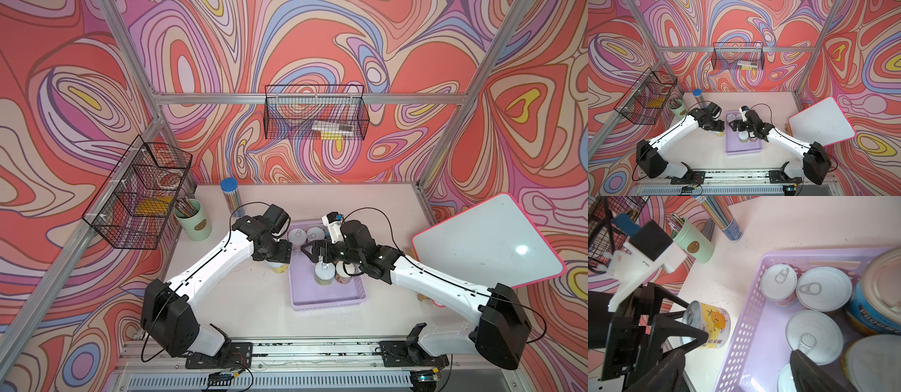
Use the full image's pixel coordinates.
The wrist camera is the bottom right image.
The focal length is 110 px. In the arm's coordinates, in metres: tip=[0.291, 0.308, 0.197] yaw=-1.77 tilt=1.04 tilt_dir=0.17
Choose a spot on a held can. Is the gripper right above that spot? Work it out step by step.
Held can: pixel (710, 325)
Where the gripper would land: (784, 354)
Gap right in the picture ≈ -0.084 m
Gap up in the picture ≈ 0.040 m
Picture right, in the arm's axes = (cos(yaw), sin(yaw)) = (cos(-1.77), sin(-1.77)) = (-0.198, -0.980)
Picture up, in the arm's axes = (-sin(yaw), cos(yaw)) = (0.980, -0.198)
Move = gap right × picture right + gap up × picture up = -0.084 × (-0.198, -0.980) + 0.040 × (0.980, -0.198) = (0.056, 0.074) m
New position = tip + move = (0.291, 0.308) + (0.056, 0.074) = (0.347, 0.382) m
Length of the move = √(0.056² + 0.074²) = 0.093 m
Lined up (within 0.02 m)? 0.093 ≥ 0.02, so no
